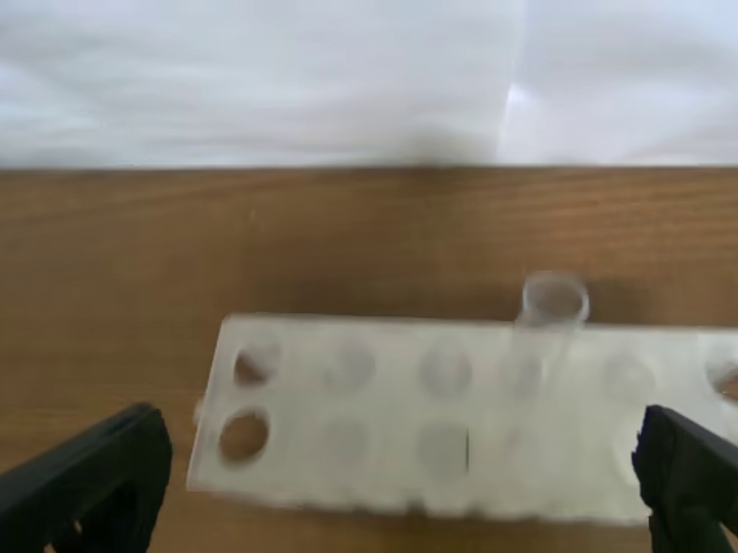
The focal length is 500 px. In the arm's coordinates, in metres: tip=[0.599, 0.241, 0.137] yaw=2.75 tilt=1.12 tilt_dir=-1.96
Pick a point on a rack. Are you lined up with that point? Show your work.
Rack: pixel (371, 438)
Where the gripper would land, going straight down: (418, 475)
Offset right in the picture ≈ -0.015 m
Offset up in the picture ≈ 0.010 m
Picture right, in the arm's axes = (cos(yaw), sin(yaw)) = (cos(2.75), sin(2.75)) = (-0.924, 0.382)
Picture up, in the arm's axes = (-sin(yaw), cos(yaw)) = (-0.382, -0.924)
Move = offset right × picture right + offset up × picture up = -0.015 × (-0.924, 0.382) + 0.010 × (-0.382, -0.924) = (0.010, -0.015) m
Goal = tip + move = (0.599, 0.241) + (0.010, -0.015) = (0.609, 0.226) m
Length of the move = √(0.010² + (-0.015)²) = 0.018 m
Lined up (within 0.02 m)? 0.018 < 0.02, so yes
